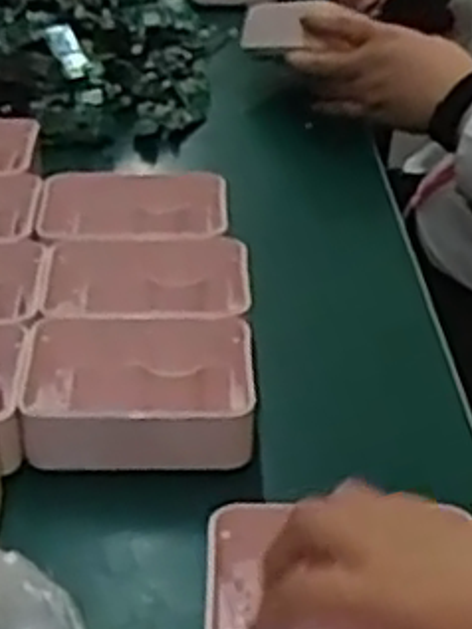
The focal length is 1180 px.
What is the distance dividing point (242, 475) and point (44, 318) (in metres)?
0.15

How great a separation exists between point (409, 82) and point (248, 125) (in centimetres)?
13.6

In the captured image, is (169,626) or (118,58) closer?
(169,626)

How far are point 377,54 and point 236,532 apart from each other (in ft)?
1.78

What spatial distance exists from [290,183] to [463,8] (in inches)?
12.64

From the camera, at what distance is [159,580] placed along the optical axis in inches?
22.62

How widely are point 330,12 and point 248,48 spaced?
0.09 metres

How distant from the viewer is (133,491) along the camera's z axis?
0.64 metres

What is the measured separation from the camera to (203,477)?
0.64 meters

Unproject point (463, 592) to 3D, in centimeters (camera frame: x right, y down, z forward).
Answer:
(8.1, 9.8, 41.1)

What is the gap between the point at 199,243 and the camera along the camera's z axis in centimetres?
77.3

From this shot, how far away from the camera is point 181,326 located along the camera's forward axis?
27.21 inches

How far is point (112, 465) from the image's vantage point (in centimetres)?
63.6

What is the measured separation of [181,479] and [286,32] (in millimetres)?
504

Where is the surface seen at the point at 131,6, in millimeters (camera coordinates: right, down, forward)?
(-94, -276, 1108)

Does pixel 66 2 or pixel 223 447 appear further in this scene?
pixel 66 2

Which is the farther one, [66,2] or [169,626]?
[66,2]

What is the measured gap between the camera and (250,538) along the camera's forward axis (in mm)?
556

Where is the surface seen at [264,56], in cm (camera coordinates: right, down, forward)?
(2.5, -21.8, 104.2)

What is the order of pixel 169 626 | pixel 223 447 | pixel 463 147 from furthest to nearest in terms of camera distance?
1. pixel 463 147
2. pixel 223 447
3. pixel 169 626

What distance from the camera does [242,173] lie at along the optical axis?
3.076ft

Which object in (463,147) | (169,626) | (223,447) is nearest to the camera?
(169,626)

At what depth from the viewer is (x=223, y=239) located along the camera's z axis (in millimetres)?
778
